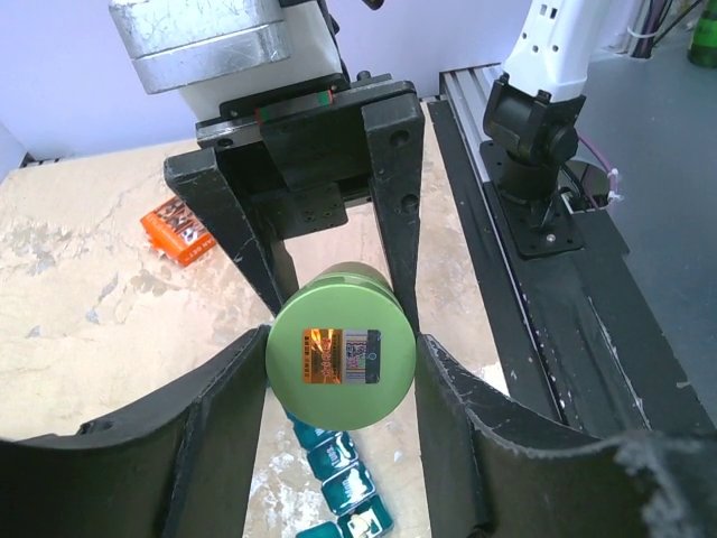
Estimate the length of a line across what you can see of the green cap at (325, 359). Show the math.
Actual span ≈ 4.8 cm
Edge pixels: (273, 388), (405, 316)
Span in pixels = sqrt((405 - 273)^2 + (388 - 316)^2) = 150 px
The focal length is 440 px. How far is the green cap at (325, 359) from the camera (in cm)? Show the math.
Distance from the camera = focal length * actual span / span in pixels = 440 * 4.8 / 150 = 14.1 cm
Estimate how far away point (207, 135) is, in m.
0.17
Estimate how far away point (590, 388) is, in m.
0.39
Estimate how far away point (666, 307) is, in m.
0.42
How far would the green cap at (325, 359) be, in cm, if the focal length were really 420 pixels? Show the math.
Distance from the camera = focal length * actual span / span in pixels = 420 * 4.8 / 150 = 13.4 cm
